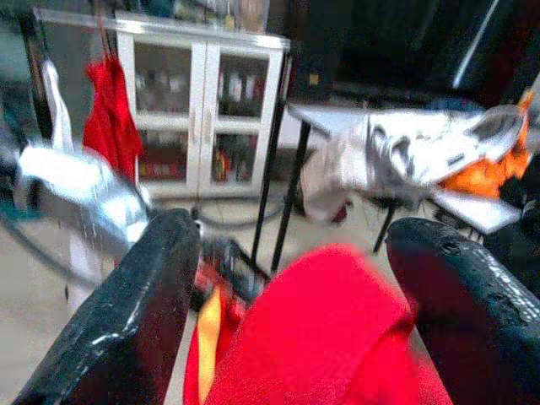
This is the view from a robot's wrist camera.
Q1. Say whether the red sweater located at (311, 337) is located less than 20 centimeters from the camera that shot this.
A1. yes

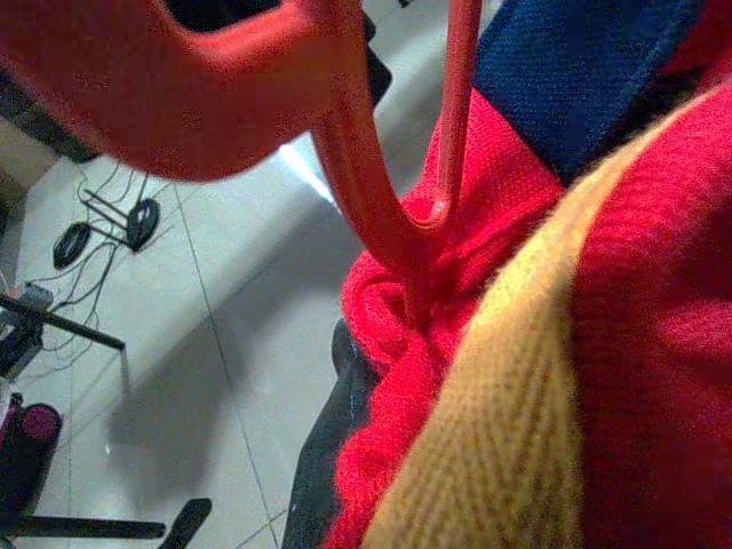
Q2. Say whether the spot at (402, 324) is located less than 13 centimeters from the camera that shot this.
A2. yes

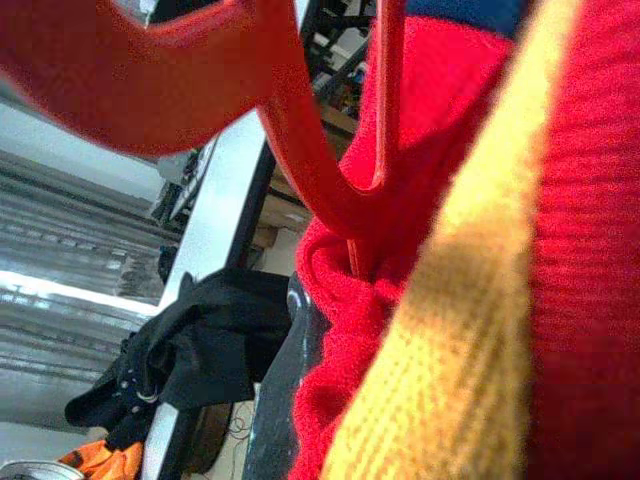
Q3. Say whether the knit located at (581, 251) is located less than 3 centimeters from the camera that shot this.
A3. no

